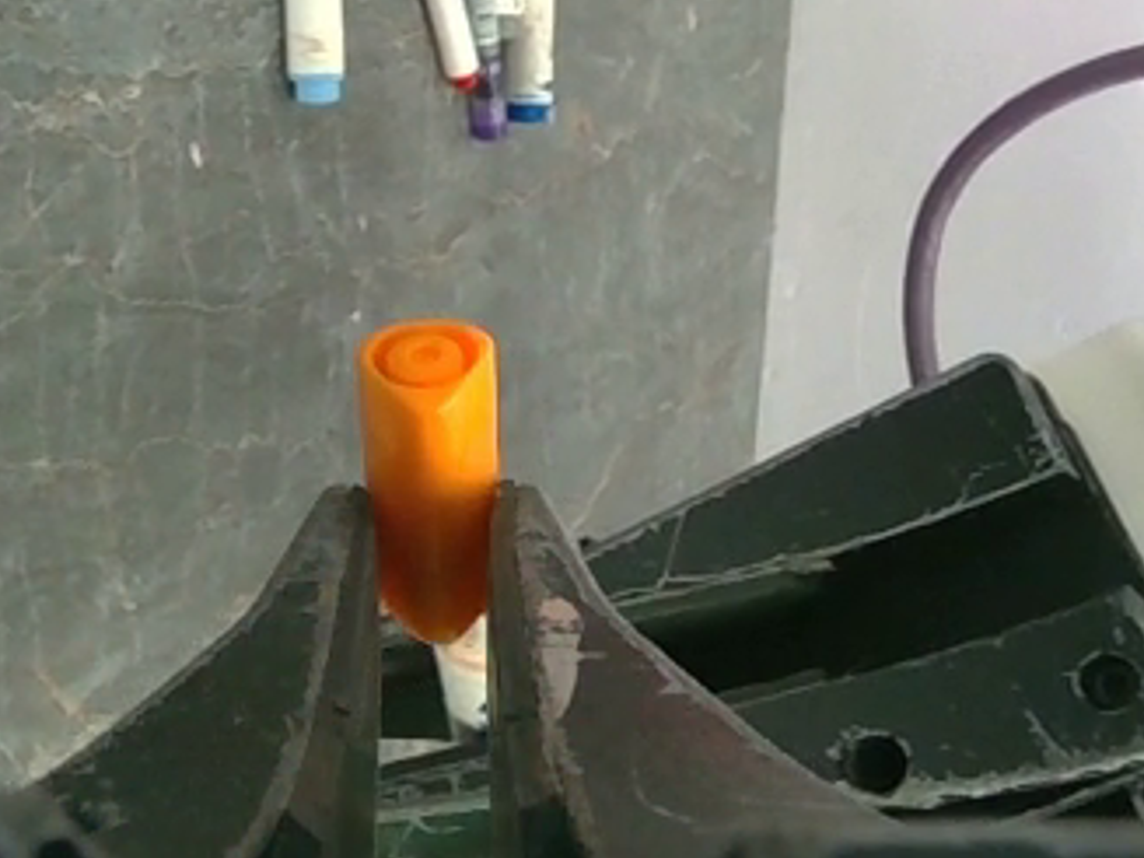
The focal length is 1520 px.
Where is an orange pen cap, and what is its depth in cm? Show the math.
Location: (425, 358)
Opposite edges: (368, 485), (498, 480)
Apparent size = sqrt((498 - 368)^2 + (485 - 480)^2) = 130 px
Physical size ≈ 1.1 cm
Depth = focal length * physical size / apparent size = 1520 * 1.1 / 130 = 12.9 cm
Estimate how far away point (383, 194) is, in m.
0.400
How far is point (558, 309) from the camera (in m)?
0.513
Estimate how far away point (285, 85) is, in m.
0.356
